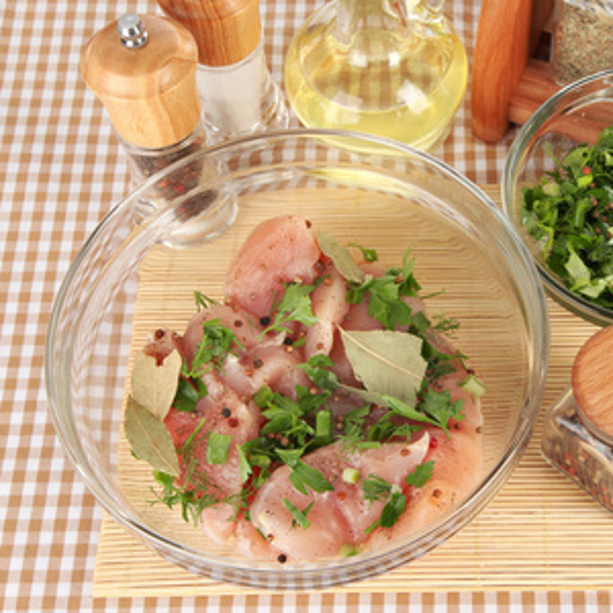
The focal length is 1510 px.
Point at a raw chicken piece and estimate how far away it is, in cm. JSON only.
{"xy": [444, 460], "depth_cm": 77.8}
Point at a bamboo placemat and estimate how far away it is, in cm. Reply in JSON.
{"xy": [564, 520], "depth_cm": 84.0}
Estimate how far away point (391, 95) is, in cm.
92.9
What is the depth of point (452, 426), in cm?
79.5
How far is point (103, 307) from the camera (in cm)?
87.0
